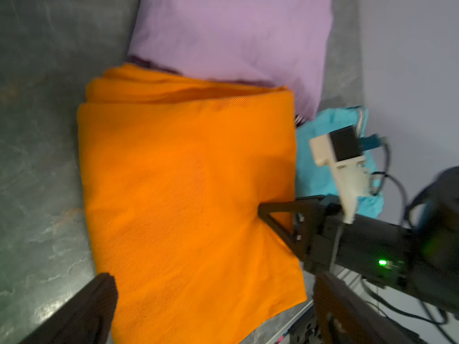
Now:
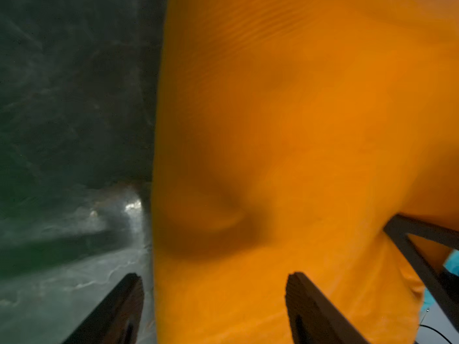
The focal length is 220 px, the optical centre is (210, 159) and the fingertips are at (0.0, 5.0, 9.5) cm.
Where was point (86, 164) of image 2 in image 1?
[50, 203]
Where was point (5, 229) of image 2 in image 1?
[8, 244]
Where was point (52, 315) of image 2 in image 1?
[33, 301]
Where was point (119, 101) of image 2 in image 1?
[65, 169]
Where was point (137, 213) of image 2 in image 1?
[81, 227]
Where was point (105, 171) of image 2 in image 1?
[60, 205]
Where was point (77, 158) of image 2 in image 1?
[45, 200]
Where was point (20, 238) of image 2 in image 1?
[15, 249]
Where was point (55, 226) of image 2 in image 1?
[35, 240]
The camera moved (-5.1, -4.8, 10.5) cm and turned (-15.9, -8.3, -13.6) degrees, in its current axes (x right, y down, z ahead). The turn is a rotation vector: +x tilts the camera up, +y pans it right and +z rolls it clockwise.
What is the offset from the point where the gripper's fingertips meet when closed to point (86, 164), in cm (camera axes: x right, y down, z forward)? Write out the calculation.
Same point in image 1: (50, 203)
Lens distortion: small, but non-square pixels can throw off triangulation
Depth by eye: about 8.7 cm
Right of the camera = (x - centre x) * depth / focal length = (86 - 210) * 8.7 / 220 = -4.9 cm
Down from the camera = (y - centre y) * depth / focal length = (164 - 159) * 8.7 / 220 = 0.2 cm
Offset = (right, down, depth) - fingertips = (-4.9, 0.2, 8.7) - (0.0, 5.0, 9.5) = (-4.9, -4.8, -0.8) cm
Would closing now pinch that exact spot? no
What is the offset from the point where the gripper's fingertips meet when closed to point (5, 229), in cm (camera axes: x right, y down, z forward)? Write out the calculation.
Same point in image 1: (8, 244)
Lens distortion: small
Without the rotation = (8, 244) rotated by (15.9, 8.3, 13.6) degrees = (60, 136)
Disparity in y = 136 - 229 = -93 px
Pixels from centre = 136 - 159 = -23 px
Depth = (focal length * move down - pixels from centre * move ahead) / disparity = (220 * (-4.8) - (-23) * 10.5) / (-93) = (-1056 - (-241.5)) / (-93) = -814.5 / (-93) = 8.8 cm
Right of the camera: about -8.3 cm
Down from the camera: about 2.6 cm
Offset = (right, down, depth) - fingertips = (-8.3, 2.6, 8.8) - (0.0, 5.0, 9.5) = (-8.3, -2.4, -0.7) cm
Would closing now pinch that exact spot? no
